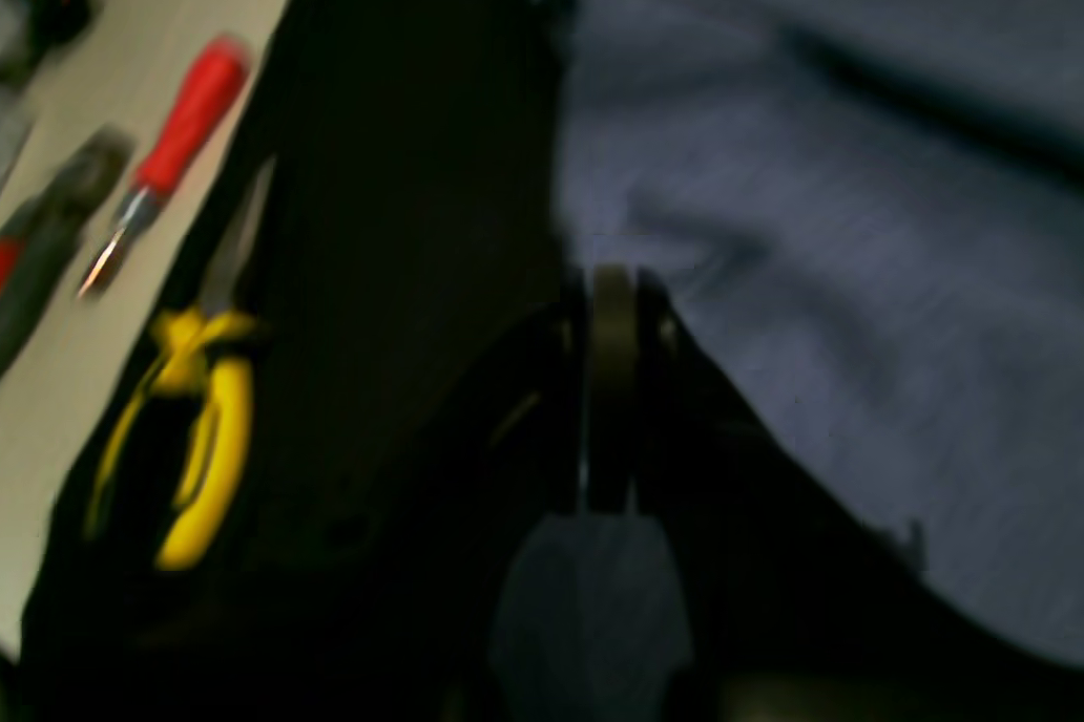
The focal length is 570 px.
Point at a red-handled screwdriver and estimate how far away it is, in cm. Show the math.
Position in the image: (217, 75)
Endpoints: (88, 292), (238, 42)
Span in pixels = √((238 − 88)² + (292 − 42)²) = 292 px
True span ≈ 14.4 cm
Depth = focal length × true span / span in pixels = 570 × 14.4 / 292 = 28.1 cm
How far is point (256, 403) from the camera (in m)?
0.22
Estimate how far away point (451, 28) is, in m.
0.25
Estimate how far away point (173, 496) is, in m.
0.21
